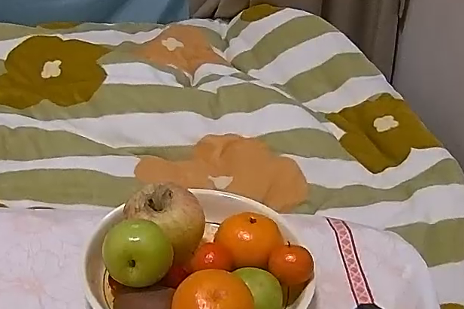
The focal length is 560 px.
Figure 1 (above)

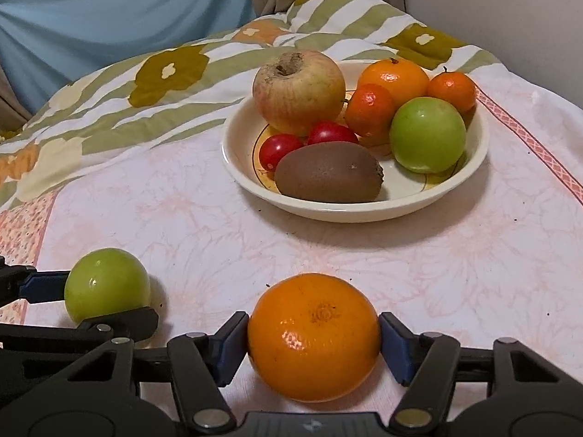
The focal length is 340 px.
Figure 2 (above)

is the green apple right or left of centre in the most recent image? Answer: right
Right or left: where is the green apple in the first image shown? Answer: left
